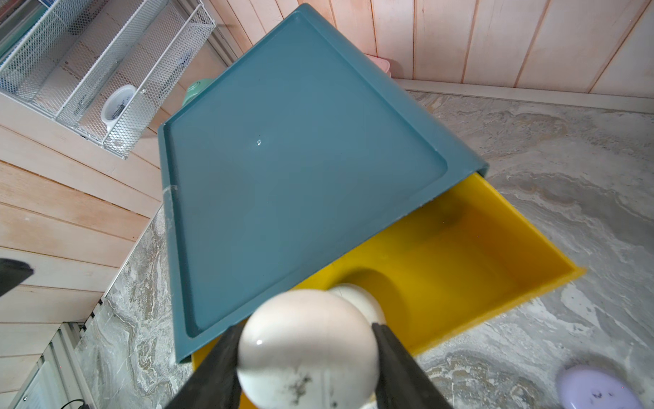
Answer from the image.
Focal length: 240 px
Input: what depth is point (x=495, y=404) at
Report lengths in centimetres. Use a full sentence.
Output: From where the picture was taken, point (x=495, y=404) is about 25.0 centimetres away.
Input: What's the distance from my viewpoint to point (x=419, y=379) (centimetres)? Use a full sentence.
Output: In camera coordinates, point (x=419, y=379) has a depth of 6.6 centimetres.
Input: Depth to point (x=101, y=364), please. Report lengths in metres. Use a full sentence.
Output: The estimated depth of point (x=101, y=364) from the camera is 0.441 metres.
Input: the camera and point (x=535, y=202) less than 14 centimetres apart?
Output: nope
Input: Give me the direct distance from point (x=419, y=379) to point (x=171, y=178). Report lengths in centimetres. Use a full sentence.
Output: A string stretched from point (x=419, y=379) to point (x=171, y=178) would measure 21.3 centimetres.
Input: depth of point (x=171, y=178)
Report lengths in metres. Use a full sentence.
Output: From the viewpoint of this photo, point (x=171, y=178) is 0.195 metres away.
